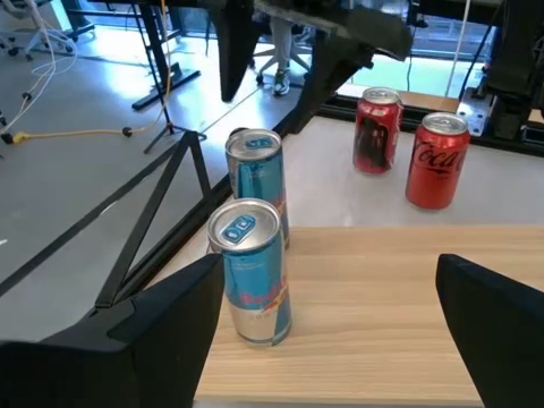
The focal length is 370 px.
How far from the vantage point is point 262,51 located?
3.158 meters

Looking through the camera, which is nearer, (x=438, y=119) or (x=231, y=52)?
(x=231, y=52)

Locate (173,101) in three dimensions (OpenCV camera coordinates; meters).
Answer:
(-0.743, -0.781, 2.828)

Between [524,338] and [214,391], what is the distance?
27.7 centimetres

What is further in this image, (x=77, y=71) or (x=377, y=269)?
(x=77, y=71)

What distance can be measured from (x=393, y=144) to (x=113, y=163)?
6.670ft

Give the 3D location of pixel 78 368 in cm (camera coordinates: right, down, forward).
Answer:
(-2.5, 2.1, 4.8)

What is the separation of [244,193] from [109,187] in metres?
1.925

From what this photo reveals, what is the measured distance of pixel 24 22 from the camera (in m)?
3.933

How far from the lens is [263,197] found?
1.098ft

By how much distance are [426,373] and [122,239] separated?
5.421 ft

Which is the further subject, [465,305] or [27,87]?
[27,87]

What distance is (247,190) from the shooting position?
33.1cm

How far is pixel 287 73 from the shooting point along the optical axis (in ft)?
9.591

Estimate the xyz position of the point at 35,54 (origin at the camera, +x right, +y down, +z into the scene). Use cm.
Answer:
(-246.4, -155.7, 391.1)

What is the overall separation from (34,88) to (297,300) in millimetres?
3704

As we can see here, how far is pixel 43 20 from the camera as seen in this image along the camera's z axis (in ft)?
12.694

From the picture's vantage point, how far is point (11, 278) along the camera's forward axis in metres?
1.595

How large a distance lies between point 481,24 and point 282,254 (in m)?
0.910

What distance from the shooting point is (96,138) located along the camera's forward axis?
2.481 meters

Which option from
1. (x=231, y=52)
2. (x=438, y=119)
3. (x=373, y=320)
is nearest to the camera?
(x=231, y=52)

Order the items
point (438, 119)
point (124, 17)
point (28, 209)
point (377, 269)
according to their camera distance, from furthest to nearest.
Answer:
point (124, 17)
point (28, 209)
point (438, 119)
point (377, 269)

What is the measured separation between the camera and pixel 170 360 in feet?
0.239
